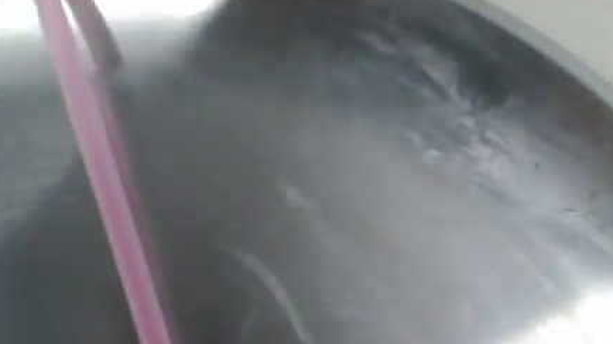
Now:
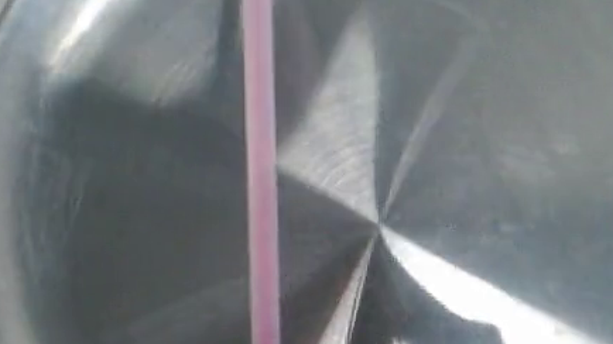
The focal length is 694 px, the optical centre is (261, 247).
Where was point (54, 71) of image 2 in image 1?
out of view
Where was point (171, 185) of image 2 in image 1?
out of view
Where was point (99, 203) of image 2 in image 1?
out of view
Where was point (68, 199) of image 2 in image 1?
out of view
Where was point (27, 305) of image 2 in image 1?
out of view
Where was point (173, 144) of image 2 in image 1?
out of view
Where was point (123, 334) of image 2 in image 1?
out of view
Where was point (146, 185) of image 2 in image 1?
out of view
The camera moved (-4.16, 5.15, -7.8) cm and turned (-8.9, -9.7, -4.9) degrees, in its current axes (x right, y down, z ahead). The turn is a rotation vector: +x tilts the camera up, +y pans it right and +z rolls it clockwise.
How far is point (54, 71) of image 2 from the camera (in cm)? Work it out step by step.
Same point in image 1: out of view, so can't triangulate
Depth: about 22.3 cm
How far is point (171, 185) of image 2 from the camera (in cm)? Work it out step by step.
Same point in image 1: out of view, so can't triangulate
Depth: about 22.4 cm
